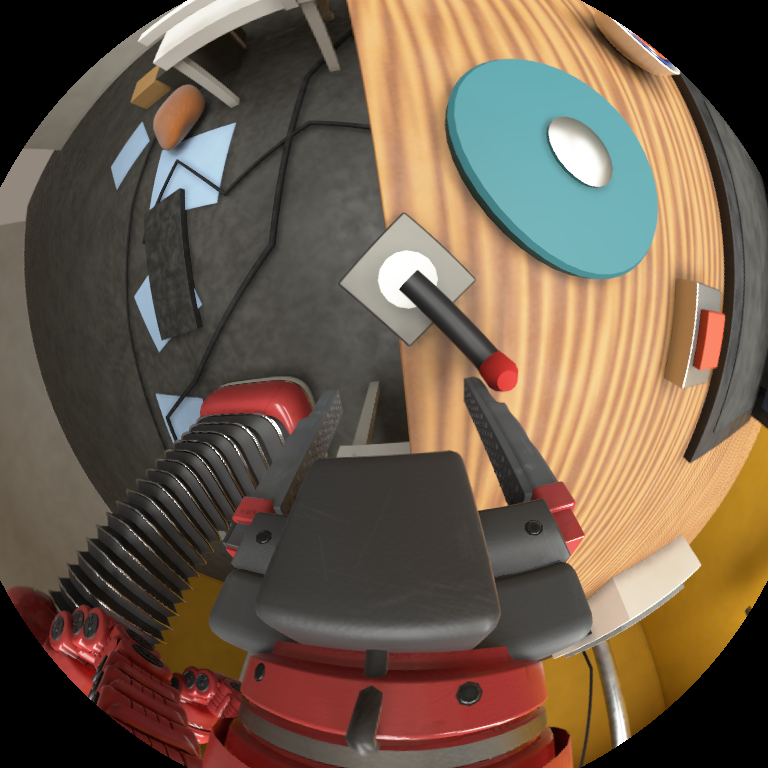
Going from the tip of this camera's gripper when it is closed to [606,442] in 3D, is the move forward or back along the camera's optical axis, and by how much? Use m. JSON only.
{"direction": "forward", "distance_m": 0.033}

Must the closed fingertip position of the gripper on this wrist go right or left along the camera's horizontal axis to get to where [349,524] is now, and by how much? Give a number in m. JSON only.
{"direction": "left", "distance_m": 0.017}

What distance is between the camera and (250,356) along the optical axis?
1.024 metres

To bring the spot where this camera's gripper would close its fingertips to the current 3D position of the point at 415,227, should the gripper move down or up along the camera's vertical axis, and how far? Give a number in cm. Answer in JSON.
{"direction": "up", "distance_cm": 10.4}

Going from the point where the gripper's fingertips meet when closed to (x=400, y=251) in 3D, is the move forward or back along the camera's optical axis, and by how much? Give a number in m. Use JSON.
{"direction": "back", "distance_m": 0.022}

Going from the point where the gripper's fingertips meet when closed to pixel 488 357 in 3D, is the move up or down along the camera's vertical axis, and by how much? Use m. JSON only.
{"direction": "up", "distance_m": 0.022}

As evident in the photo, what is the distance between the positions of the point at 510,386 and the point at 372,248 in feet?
0.377

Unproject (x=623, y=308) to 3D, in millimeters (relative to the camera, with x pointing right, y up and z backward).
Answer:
(205, 65, -149)

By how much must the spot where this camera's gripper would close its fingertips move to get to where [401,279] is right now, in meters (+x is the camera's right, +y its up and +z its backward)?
(-0.002, 0.067, 0.028)

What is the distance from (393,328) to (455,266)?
2.24 inches

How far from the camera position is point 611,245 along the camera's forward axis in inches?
4.65

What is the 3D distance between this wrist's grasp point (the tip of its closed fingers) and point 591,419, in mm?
190

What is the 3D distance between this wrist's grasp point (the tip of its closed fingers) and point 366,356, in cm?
83.8

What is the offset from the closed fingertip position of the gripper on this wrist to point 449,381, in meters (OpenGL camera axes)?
(0.036, 0.009, -0.018)

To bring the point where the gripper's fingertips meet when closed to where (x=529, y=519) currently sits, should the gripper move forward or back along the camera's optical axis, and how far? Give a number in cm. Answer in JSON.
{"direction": "back", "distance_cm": 11.8}

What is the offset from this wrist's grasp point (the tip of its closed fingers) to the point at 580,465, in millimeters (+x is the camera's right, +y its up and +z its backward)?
(199, -80, -45)

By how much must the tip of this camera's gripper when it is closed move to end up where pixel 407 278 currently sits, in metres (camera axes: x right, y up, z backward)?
(0.002, 0.068, 0.028)

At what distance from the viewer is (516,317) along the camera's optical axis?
16.4 centimetres

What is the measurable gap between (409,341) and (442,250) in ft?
0.207

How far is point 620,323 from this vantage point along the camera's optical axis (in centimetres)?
15.4
